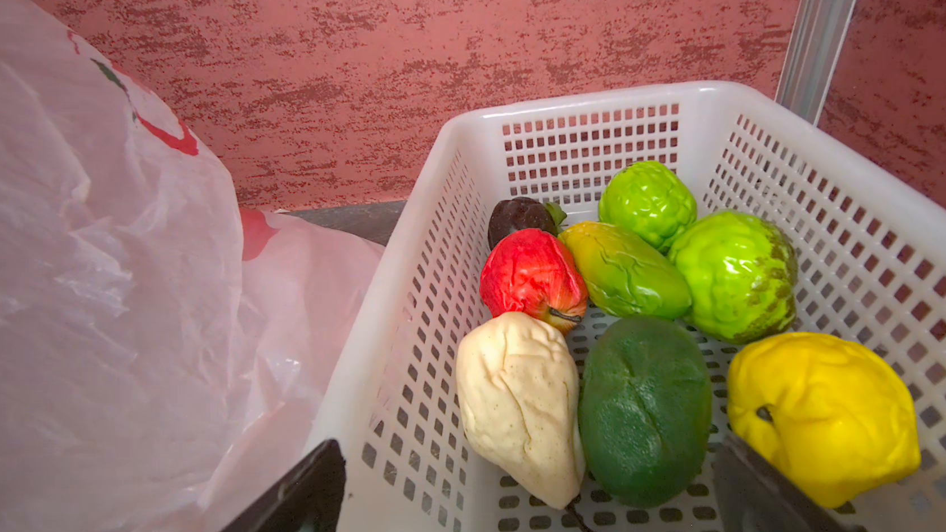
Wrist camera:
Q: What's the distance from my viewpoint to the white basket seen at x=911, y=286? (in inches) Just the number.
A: 6.8
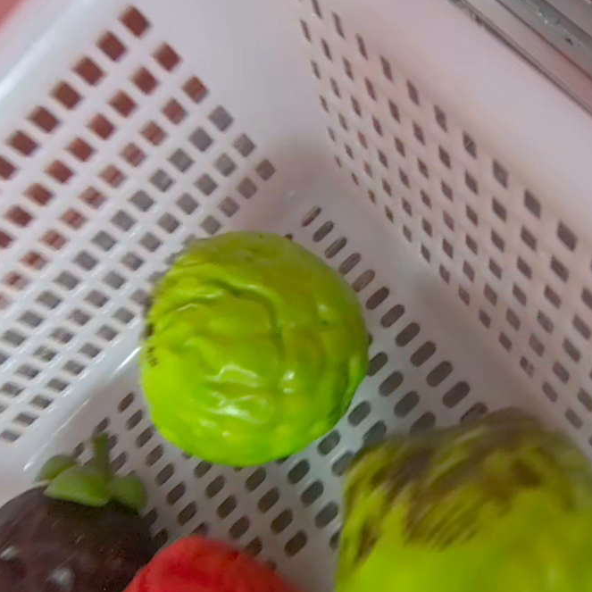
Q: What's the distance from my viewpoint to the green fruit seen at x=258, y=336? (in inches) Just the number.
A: 7.0
